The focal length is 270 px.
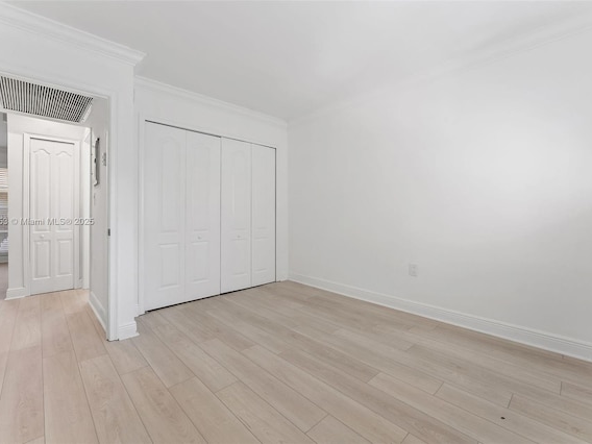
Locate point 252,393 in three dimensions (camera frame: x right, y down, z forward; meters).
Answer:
(-0.27, 1.07, 1.70)

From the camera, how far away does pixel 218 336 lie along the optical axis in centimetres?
247

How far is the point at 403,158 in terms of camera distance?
10.3ft

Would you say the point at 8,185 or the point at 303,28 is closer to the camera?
the point at 303,28

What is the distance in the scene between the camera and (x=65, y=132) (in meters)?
3.96

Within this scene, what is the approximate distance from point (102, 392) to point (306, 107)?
373cm

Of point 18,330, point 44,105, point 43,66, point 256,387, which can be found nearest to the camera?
point 256,387

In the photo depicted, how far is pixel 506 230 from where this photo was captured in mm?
2454

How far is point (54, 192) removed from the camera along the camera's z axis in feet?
12.8

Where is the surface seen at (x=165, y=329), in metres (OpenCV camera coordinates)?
(-1.25, 1.03, 2.60)

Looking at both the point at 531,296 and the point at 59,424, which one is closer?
the point at 59,424

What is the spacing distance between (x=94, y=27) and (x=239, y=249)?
2.75m

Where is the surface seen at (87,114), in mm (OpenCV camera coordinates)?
(-2486, -1282, 3231)

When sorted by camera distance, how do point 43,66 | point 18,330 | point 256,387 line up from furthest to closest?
point 18,330
point 43,66
point 256,387

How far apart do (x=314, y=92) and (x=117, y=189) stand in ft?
8.00

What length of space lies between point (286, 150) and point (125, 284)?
3.04 meters

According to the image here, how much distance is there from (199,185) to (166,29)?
169 cm

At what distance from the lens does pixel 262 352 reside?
2.19 m

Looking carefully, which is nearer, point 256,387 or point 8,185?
point 256,387

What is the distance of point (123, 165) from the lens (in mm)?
2435

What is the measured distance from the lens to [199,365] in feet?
6.57

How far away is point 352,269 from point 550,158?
2246 millimetres

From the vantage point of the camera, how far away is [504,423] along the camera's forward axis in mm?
1475
